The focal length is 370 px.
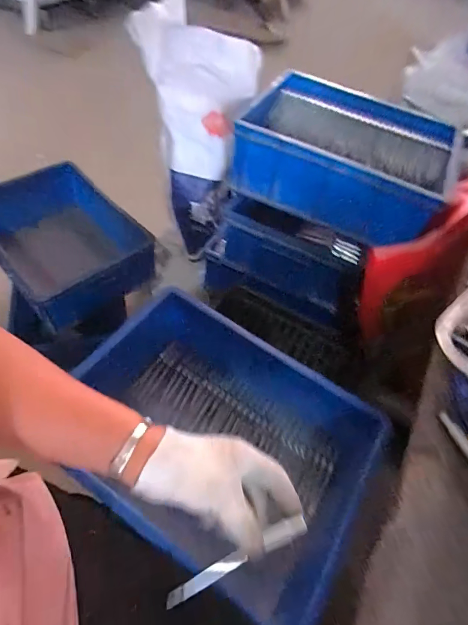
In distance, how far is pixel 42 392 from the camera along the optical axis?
0.315 meters

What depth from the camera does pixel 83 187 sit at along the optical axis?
0.919 metres

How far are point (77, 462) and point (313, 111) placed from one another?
2.637 ft

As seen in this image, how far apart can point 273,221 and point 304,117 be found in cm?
22.1

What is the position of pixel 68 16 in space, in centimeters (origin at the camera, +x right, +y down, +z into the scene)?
(-93.4, -166.7, 209.2)

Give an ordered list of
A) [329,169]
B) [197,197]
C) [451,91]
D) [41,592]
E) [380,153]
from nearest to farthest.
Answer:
[41,592] < [329,169] < [380,153] < [197,197] < [451,91]

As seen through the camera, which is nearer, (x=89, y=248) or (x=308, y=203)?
(x=308, y=203)

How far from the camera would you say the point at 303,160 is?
2.227ft

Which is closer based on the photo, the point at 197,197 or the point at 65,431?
the point at 65,431

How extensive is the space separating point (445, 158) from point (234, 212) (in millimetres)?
443

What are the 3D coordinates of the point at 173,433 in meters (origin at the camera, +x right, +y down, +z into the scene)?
(-0.052, 0.104, 0.321)

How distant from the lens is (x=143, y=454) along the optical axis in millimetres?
302

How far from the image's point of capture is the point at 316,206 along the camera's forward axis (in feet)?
2.530

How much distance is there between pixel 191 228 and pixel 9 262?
1.492ft

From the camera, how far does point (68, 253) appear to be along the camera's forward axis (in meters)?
0.965

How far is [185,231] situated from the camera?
3.105ft

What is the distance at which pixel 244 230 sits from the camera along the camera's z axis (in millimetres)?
892

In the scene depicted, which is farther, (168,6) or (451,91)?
(451,91)

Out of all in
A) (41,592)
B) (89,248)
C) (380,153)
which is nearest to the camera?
(41,592)

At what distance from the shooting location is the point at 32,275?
36.75 inches

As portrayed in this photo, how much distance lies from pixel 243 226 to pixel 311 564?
68.1 centimetres

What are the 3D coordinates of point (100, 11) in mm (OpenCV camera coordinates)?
(-728, -1641, 2025)

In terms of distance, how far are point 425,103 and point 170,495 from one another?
4.129ft
